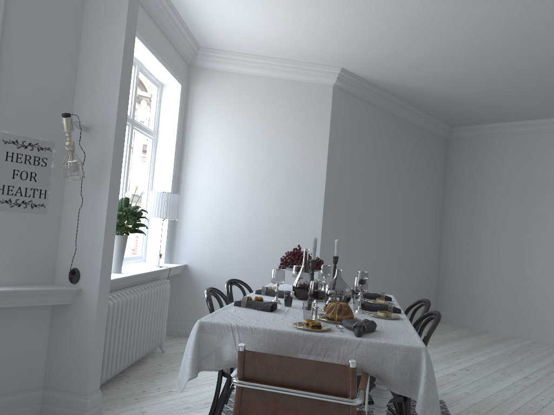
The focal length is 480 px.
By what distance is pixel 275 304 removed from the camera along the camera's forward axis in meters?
2.75

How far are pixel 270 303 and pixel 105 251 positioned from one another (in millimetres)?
1135

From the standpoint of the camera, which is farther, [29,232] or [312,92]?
[312,92]

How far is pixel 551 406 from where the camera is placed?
4.10 m

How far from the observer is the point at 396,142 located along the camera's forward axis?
7107 millimetres

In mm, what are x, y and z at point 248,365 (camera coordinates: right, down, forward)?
(-115, 626, 1904)

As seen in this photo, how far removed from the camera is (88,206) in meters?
3.05

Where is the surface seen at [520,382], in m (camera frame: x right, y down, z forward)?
(2.44, 1.75, 4.80)

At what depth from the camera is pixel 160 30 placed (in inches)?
184

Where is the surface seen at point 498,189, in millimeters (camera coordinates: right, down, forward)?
(3578, -284, 7748)

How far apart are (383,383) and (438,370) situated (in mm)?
3193

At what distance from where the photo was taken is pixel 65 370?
118 inches

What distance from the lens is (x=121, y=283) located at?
12.7ft

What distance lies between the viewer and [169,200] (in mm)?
4772

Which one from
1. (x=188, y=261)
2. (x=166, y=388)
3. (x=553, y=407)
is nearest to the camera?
(x=166, y=388)

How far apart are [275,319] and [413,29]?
3.42 meters

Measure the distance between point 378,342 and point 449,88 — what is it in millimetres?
4987

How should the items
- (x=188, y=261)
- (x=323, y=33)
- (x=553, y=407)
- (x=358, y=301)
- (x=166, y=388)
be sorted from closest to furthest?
(x=358, y=301), (x=166, y=388), (x=553, y=407), (x=323, y=33), (x=188, y=261)

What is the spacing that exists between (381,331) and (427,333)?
0.39m

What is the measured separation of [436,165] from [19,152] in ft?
22.2

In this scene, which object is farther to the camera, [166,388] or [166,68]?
[166,68]

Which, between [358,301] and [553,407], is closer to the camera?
[358,301]

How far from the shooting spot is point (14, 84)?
2865mm
